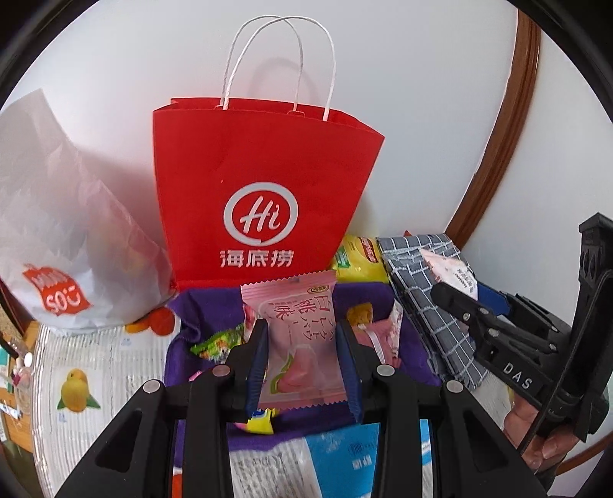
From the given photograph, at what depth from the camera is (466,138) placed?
0.392 m

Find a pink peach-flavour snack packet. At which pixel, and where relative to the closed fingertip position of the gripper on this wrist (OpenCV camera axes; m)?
[299,337], offset (-0.001, 0.000, -0.018)

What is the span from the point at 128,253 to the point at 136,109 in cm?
19.4

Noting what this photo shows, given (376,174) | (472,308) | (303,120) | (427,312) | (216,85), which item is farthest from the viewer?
(376,174)

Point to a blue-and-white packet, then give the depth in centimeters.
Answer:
[345,456], 17.1 centimeters

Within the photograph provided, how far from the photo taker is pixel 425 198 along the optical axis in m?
0.493

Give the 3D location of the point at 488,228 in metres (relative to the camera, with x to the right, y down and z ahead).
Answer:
(0.522, -0.106, 0.500)

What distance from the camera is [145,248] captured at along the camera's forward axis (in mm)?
260

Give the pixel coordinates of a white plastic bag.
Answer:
(58, 215)

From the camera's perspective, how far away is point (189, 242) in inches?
9.92

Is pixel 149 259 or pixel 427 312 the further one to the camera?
pixel 427 312

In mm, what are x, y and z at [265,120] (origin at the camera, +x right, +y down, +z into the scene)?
(-32, -129, 178)

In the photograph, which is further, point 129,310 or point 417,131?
point 417,131

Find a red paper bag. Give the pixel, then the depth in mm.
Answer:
[264, 184], 228 mm

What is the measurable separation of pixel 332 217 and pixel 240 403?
24.6 cm

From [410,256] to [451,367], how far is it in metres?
0.237

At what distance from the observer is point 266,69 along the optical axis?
0.747 ft

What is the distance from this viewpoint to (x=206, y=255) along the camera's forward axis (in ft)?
0.897

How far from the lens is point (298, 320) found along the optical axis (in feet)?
0.378

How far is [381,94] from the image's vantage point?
0.292 meters

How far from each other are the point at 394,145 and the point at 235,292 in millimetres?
374
